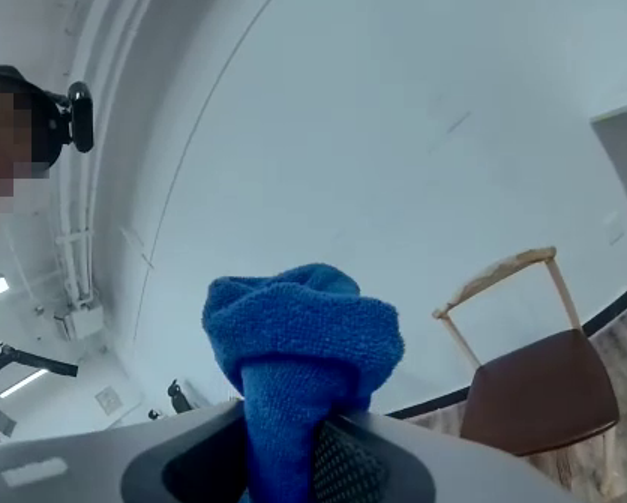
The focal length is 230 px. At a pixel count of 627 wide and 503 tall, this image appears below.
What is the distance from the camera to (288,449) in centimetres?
6.6

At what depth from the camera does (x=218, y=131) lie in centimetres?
116.0

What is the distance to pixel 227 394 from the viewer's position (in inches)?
69.35

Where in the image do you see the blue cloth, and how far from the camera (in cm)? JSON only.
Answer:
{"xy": [300, 343], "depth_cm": 7.5}

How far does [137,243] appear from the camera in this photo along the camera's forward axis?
1.72 metres

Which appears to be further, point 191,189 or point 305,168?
point 191,189

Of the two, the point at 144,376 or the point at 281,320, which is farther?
the point at 144,376

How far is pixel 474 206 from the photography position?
0.81 m

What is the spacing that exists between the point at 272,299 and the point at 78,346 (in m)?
4.96

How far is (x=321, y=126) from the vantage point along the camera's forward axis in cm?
96.7

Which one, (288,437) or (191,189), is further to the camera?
(191,189)

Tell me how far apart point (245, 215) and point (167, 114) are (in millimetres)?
939

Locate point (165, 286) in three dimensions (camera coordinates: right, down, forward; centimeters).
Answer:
(-125.7, 25.7, 167.2)

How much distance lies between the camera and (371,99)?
0.86 meters

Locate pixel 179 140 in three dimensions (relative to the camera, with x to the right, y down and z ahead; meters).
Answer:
(-0.825, -0.747, 1.272)

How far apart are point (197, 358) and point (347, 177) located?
1.96 metres

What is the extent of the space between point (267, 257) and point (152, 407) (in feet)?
14.63

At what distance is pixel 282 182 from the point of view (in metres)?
1.10
